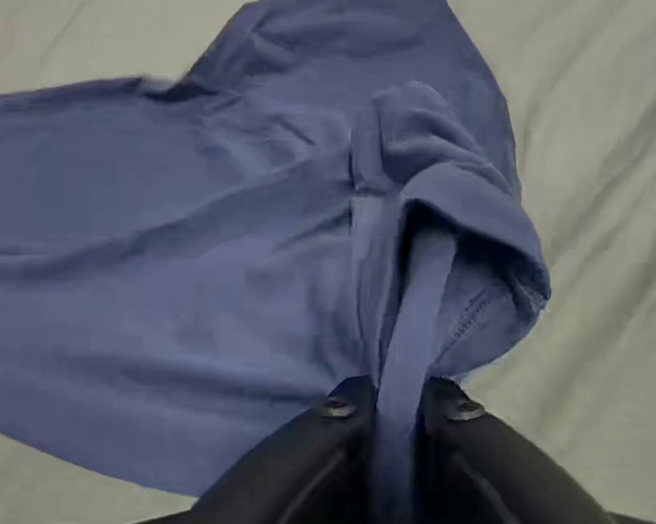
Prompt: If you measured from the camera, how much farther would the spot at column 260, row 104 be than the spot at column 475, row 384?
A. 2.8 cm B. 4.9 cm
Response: B

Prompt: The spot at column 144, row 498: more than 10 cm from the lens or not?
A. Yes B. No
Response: A

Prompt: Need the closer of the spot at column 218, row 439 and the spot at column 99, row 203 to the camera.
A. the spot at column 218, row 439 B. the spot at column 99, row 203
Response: A

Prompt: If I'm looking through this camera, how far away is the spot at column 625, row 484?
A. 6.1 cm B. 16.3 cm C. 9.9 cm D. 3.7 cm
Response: B

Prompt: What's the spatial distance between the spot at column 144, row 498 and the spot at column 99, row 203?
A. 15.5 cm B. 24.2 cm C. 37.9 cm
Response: A

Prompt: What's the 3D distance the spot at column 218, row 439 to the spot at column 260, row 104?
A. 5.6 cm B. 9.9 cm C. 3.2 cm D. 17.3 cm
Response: D

